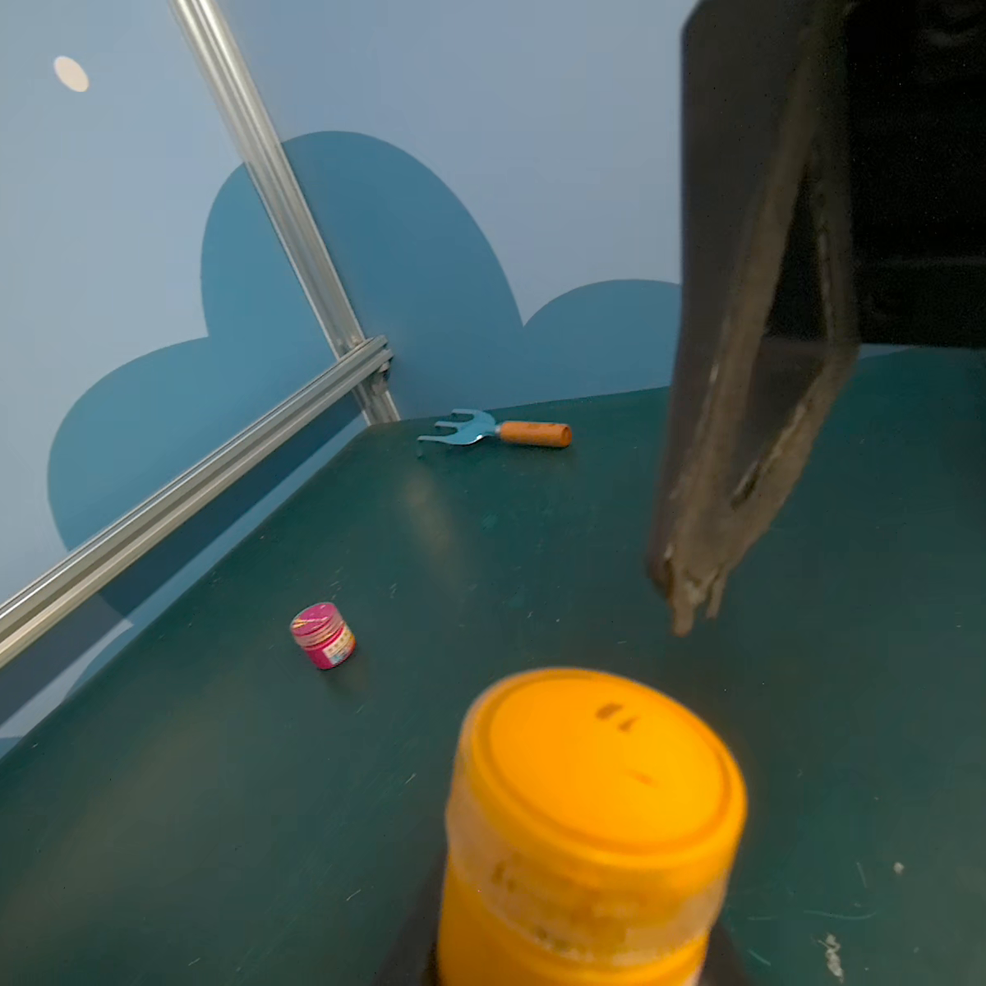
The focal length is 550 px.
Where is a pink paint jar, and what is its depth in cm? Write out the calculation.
Pixel: (322, 631)
Opposite edges: (306, 609), (339, 662)
Size in pixels = √((339 - 306)² + (662 - 609)²) = 62 px
Actual size ≈ 4.1 cm
Distance = focal length · actual size / size in pixels = 550 · 4.1 / 62 = 36.4 cm
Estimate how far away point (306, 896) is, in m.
0.27
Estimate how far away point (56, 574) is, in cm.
44.2
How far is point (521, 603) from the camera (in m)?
0.39
